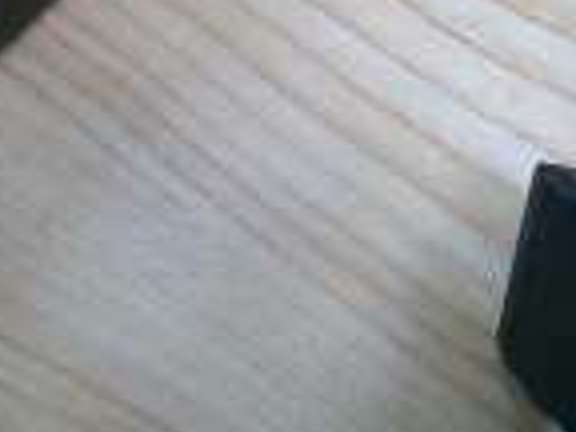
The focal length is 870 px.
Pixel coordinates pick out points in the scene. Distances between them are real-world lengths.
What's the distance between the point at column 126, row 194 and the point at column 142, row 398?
2.6 centimeters
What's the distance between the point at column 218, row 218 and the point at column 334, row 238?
1.4 centimeters
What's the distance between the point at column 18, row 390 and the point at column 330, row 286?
3.9 centimeters
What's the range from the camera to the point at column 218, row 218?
11.0 centimeters
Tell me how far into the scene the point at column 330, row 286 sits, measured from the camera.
10.9 centimeters
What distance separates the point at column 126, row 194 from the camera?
10.9 centimeters
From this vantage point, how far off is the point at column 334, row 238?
11.2 centimeters
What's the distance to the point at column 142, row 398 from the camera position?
9.9 centimeters
